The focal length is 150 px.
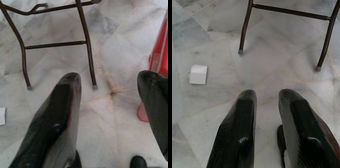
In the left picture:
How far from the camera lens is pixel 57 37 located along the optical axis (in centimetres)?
96.2

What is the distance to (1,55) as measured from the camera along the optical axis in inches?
43.66

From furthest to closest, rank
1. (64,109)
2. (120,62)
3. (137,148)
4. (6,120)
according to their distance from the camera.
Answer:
1. (6,120)
2. (120,62)
3. (137,148)
4. (64,109)

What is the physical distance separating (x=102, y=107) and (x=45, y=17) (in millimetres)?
745

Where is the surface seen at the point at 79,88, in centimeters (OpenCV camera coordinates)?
(-0.3, 0.3, 8.8)

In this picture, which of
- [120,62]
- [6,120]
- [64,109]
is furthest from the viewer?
[6,120]

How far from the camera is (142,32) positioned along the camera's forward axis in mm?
773

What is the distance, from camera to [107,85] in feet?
2.471

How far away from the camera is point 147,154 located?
60.5 cm

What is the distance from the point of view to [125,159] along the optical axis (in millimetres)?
629

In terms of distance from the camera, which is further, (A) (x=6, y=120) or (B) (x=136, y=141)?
(A) (x=6, y=120)

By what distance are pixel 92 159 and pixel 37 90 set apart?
489 mm

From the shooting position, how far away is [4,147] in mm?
878

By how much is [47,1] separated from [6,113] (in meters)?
0.817

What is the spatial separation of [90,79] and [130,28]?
1.153ft

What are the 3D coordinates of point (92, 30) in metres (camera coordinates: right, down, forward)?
(0.053, -0.313, 0.884)

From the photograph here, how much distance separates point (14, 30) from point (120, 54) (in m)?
0.549

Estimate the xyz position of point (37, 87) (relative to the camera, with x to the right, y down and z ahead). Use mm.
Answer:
(-267, 21, 905)

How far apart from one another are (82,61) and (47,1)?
592 mm

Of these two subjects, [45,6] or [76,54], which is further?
[45,6]

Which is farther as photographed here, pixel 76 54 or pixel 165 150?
pixel 76 54

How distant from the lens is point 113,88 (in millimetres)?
736

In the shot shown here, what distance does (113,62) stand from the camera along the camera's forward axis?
780 millimetres
